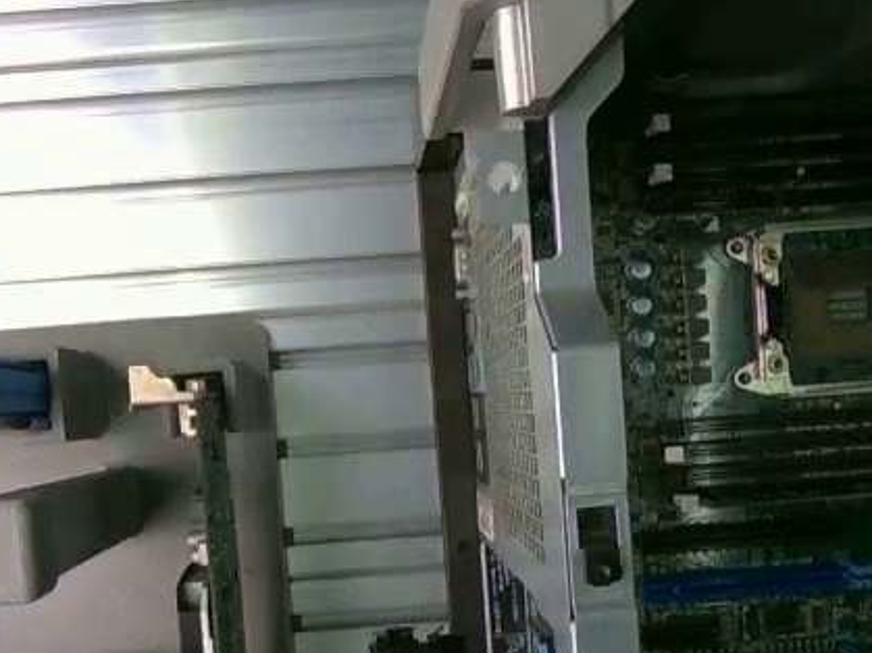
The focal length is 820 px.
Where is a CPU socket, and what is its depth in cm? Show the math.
Pixel: (850, 290)
Opposite edges: (838, 221), (848, 391)
Size in the image = √((848 - 838)² + (391 - 221)²) = 170 px
Physical size ≈ 7.3 cm
Distance = focal length × physical size / size in the image = 820 × 7.3 / 170 = 35.2 cm
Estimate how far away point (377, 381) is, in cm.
36.8
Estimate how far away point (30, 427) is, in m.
0.330
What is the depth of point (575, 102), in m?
0.214
